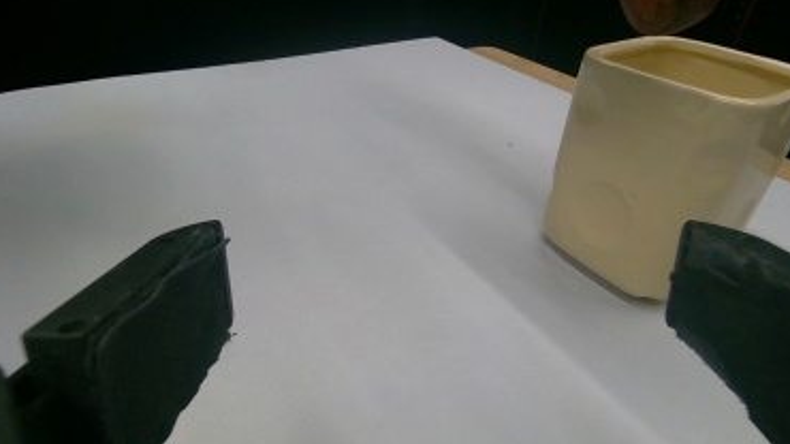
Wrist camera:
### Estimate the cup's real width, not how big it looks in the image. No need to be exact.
approx. 4 in

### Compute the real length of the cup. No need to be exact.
approx. 5 in

